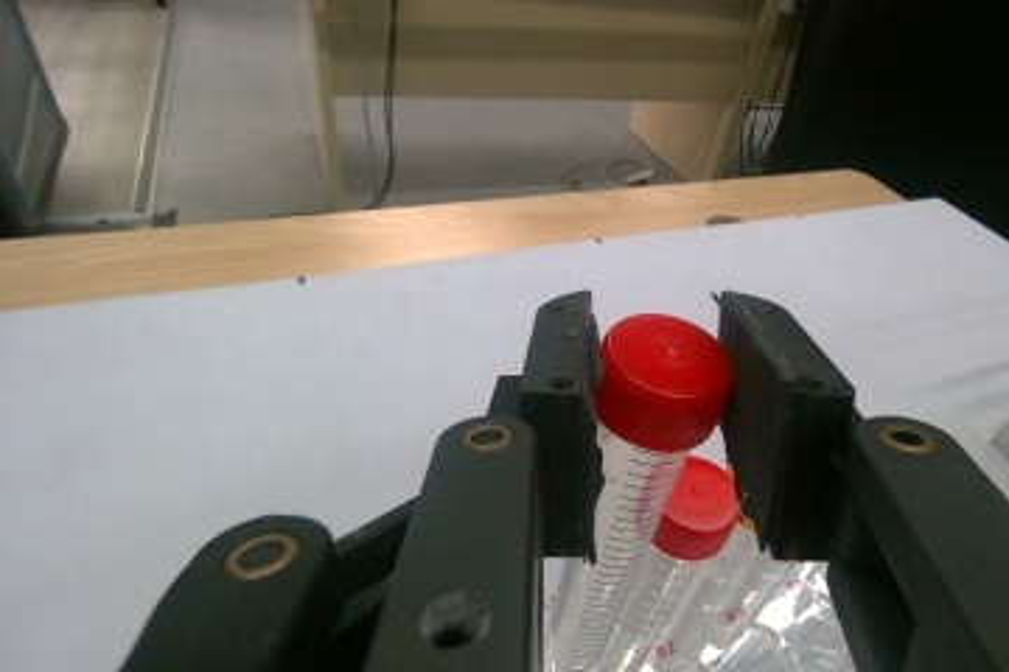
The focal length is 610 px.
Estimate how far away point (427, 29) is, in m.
1.374
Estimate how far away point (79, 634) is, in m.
0.203
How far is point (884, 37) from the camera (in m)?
1.288
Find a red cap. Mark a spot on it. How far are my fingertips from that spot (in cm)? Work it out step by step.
Where the fingertips would meet: pixel (647, 347), depth ≈ 11.2 cm
Red cap: pixel (662, 393), depth ≈ 9.5 cm
Ahead = object depth − fingertip depth = 9.5 − 11.2 = -1.7 cm
Right of the fingertips ≈ 0.1 cm
Down from the fingertips ≈ 0.7 cm
Total distance = √(ahead² + right² + down²) = √((-1.7)² + 0.1² + 0.7²) = 1.8 cm
